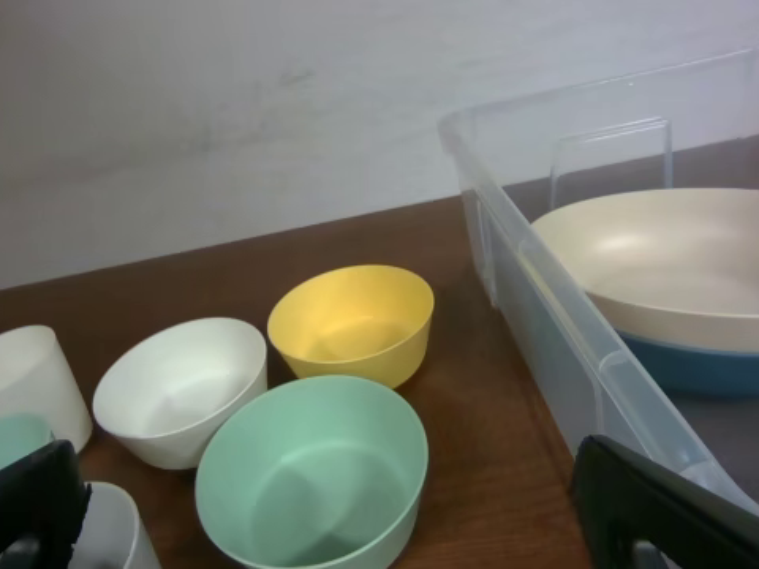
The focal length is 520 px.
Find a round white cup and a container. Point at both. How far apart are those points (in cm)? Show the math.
Round white cup: pixel (185, 378), depth ~ 39.3 cm
Container: pixel (720, 120), depth ~ 41.0 cm
Offset across the image ~ 47.1 cm
Depth offset = 41.0 - 39.3 = 1.7 cm
Total distance = sqrt(offset across the image**2 + depth offset**2) = sqrt(47.1**2 + 1.7**2) = 47.1 cm
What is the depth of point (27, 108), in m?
0.568
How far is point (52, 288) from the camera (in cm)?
64.5
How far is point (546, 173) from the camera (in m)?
0.432
